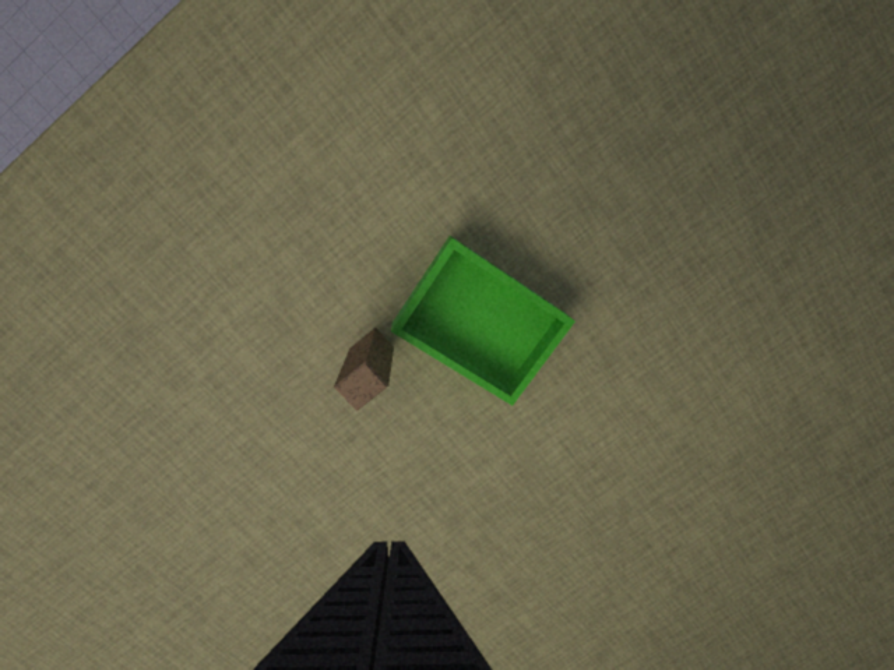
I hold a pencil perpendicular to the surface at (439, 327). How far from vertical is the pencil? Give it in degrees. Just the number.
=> 0
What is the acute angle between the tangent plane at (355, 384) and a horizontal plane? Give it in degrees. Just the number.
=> 1
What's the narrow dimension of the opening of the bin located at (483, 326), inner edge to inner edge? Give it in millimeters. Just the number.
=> 44
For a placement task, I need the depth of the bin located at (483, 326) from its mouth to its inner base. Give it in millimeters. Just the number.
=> 13
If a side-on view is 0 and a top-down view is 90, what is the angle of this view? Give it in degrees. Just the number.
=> 74
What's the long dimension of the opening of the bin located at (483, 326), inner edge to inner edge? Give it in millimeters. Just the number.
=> 62
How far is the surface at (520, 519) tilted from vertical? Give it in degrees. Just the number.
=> 90
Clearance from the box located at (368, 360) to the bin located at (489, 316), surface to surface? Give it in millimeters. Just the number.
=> 8
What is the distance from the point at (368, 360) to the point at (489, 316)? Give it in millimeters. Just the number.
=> 72
